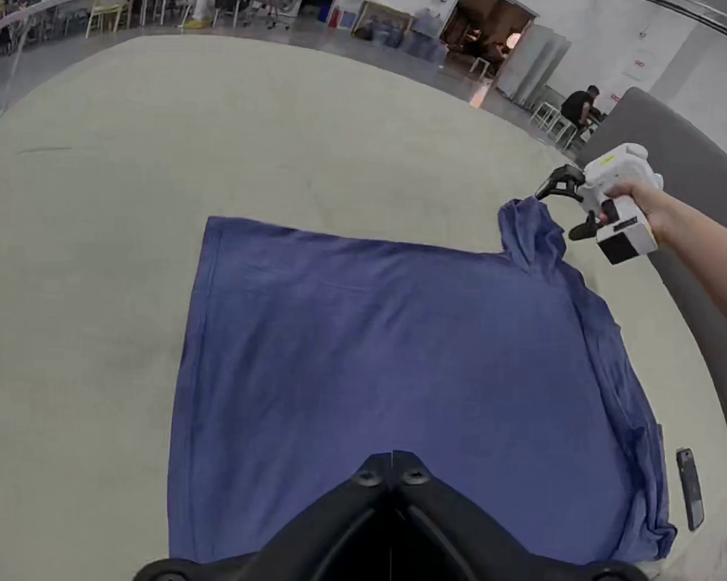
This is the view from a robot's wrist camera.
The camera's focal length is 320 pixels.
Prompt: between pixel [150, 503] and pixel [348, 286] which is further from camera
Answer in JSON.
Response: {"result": "pixel [348, 286]"}

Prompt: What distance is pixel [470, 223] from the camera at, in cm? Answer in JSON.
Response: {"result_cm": 45.7}

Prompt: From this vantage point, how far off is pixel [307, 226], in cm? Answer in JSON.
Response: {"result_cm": 34.2}

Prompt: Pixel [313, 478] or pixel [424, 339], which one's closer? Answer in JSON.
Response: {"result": "pixel [313, 478]"}

